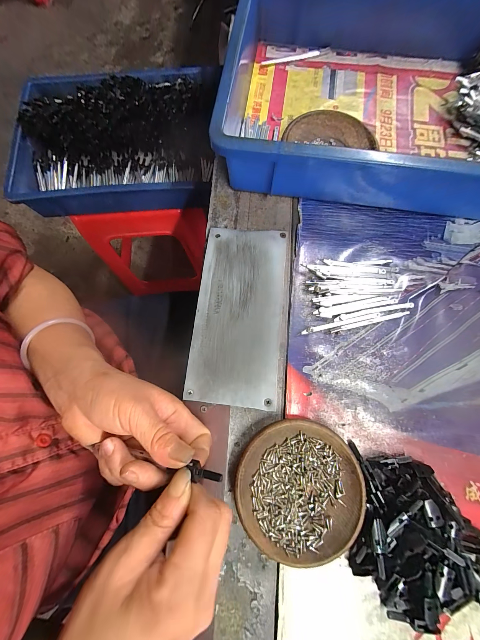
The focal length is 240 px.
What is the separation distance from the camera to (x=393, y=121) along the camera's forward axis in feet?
1.075

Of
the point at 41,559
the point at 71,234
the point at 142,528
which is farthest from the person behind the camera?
the point at 71,234

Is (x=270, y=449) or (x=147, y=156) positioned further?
(x=147, y=156)

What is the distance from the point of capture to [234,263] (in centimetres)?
28.1

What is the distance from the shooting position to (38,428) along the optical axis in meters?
0.235

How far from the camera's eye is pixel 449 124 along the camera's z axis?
322 millimetres

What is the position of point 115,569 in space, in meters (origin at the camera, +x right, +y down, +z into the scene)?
(-0.073, 0.145, 0.141)

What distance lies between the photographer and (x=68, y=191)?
1.431 ft

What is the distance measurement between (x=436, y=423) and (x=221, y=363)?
22.5cm

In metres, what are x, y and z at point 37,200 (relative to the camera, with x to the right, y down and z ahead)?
(-0.374, -0.221, 0.448)

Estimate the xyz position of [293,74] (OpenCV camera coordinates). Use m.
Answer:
(0.075, -0.348, 0.344)

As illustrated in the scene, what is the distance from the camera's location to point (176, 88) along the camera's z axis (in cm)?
43.3

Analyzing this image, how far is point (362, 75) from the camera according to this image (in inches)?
13.57

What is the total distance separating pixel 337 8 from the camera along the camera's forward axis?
0.334 m

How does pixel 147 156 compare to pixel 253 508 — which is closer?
pixel 253 508

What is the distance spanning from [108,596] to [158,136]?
24.10 inches

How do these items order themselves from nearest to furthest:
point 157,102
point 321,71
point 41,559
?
point 41,559 → point 321,71 → point 157,102

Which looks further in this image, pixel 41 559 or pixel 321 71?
pixel 321 71

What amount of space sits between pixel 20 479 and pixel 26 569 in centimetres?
6.4

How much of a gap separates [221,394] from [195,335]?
6.8cm

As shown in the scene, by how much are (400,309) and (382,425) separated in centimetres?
12.6

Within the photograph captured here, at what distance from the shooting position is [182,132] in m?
0.478

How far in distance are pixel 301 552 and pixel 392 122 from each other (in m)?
0.507
